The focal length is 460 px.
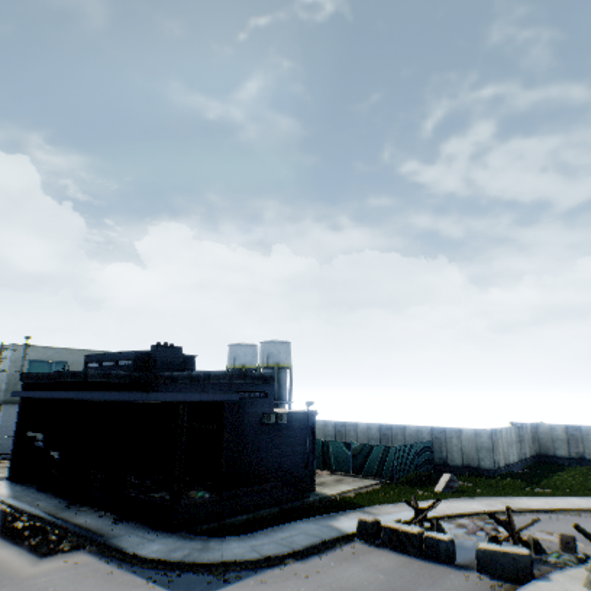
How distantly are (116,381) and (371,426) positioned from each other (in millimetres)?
23533

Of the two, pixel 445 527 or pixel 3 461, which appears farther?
pixel 3 461

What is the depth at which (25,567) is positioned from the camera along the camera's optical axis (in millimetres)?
17245

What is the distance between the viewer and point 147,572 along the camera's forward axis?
16.8 m

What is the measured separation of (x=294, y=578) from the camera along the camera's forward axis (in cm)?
1648

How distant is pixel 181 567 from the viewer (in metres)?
17.4

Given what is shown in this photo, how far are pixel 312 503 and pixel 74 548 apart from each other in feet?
42.6

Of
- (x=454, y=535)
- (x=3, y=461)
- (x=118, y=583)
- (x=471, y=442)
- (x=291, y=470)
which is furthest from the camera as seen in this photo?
(x=3, y=461)

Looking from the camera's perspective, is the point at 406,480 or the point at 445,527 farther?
the point at 406,480

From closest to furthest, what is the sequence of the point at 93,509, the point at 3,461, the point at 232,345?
the point at 93,509, the point at 3,461, the point at 232,345

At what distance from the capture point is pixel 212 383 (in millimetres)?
26513

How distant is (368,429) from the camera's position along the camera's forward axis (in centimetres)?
4282

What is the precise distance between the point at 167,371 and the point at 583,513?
1027 inches

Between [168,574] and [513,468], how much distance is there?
104ft

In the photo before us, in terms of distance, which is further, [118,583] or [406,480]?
[406,480]

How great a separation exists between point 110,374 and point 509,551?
2268 cm

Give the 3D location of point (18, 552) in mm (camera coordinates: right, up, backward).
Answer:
(-10901, -10170, -18747)

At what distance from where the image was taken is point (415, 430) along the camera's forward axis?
39.9 metres

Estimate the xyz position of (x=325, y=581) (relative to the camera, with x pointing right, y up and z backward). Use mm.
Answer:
(1002, -9772, -16259)

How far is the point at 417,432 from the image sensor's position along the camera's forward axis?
130ft

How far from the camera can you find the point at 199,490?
24.3 metres

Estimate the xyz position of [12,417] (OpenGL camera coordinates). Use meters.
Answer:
(-25.14, -11.04, -41.74)

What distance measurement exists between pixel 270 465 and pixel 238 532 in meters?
6.32
